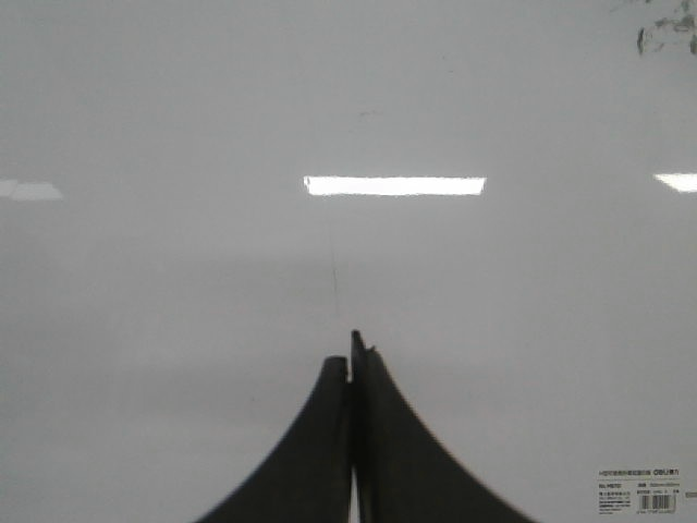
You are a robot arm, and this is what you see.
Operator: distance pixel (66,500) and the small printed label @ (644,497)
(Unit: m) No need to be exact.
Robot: Approx. 0.35 m.
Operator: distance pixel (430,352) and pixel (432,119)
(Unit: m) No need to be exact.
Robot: Approx. 0.14 m.
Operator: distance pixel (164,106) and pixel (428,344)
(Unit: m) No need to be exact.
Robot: Approx. 0.21 m.
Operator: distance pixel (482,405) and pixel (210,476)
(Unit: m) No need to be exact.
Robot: Approx. 0.17 m.
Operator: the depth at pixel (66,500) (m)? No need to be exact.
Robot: Approx. 0.33 m.
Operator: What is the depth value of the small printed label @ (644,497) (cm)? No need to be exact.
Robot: Approx. 33 cm.
